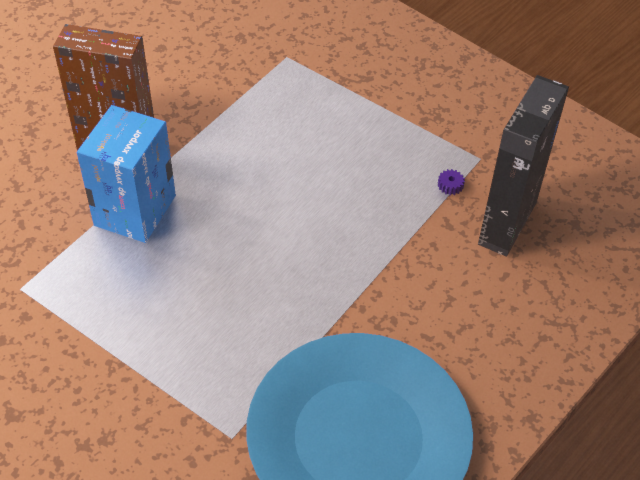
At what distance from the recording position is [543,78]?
3.502ft

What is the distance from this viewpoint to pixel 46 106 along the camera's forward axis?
4.218ft

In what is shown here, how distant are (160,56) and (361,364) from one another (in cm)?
52.4

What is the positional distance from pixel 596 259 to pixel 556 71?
1.399 meters

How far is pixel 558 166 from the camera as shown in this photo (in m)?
1.241

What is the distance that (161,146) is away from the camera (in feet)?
3.653

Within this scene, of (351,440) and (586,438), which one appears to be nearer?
(351,440)

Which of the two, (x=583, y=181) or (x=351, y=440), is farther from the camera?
(x=583, y=181)

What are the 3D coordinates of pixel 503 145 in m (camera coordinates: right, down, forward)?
(0.181, -0.093, 1.037)

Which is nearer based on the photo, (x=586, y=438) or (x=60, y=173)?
(x=60, y=173)

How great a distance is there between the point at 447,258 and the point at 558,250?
0.125 metres

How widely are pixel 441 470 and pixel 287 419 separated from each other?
15.5 cm

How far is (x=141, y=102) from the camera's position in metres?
1.161

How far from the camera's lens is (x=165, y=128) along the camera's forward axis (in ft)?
3.637

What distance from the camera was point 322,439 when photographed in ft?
3.308

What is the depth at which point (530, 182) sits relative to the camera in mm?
1086

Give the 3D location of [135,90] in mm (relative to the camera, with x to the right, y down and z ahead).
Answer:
(-199, -162, 1136)
